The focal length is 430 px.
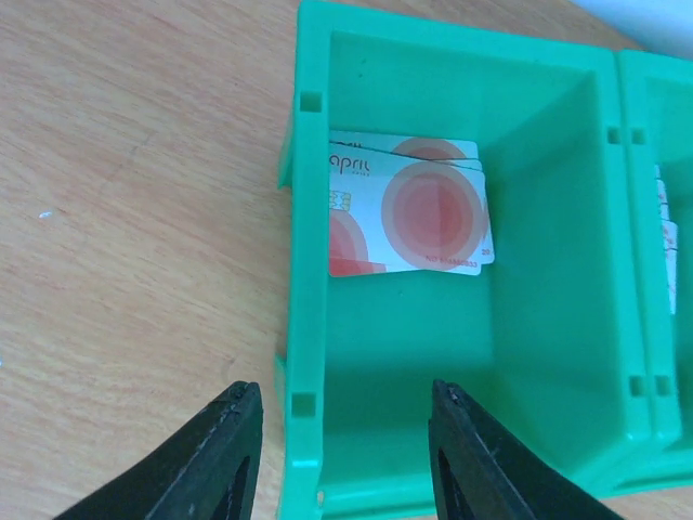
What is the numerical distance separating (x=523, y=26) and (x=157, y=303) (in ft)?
0.84

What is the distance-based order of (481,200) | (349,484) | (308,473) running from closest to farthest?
(308,473) < (349,484) < (481,200)

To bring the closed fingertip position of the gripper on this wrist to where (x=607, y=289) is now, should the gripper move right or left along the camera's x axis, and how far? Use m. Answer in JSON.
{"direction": "right", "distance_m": 0.094}

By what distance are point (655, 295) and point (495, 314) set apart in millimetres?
78

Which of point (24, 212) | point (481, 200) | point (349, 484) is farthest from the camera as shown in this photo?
point (481, 200)

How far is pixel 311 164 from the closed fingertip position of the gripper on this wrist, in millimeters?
71

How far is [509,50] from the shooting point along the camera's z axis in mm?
150

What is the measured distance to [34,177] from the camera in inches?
7.13

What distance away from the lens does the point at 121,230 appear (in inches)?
7.33

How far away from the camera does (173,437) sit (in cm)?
6.9

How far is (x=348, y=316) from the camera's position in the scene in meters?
0.20

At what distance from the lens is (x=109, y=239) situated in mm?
184

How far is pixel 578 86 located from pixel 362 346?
0.466 ft

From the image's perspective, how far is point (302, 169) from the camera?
0.13m

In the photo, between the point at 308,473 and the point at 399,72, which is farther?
the point at 399,72

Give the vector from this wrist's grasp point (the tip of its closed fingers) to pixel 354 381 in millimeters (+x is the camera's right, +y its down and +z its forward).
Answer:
(5, 25, 104)

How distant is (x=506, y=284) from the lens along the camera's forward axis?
0.21 meters

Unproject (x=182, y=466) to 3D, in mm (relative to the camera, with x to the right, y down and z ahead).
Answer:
(-23, 30, 60)

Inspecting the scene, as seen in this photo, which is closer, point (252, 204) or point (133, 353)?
point (133, 353)

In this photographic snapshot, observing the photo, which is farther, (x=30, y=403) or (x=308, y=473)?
(x=30, y=403)

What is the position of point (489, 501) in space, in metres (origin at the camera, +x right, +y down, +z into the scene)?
(0.022, 0.036, 0.062)

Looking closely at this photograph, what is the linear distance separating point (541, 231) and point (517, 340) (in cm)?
5.3

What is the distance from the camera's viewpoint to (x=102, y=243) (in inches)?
7.23

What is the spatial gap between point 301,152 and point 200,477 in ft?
0.30

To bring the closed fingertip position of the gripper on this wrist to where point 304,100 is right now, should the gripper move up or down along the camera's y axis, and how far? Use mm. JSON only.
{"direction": "up", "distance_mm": 82}

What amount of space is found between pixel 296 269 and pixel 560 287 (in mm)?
114

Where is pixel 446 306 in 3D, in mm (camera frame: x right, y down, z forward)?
(52, 25, 215)
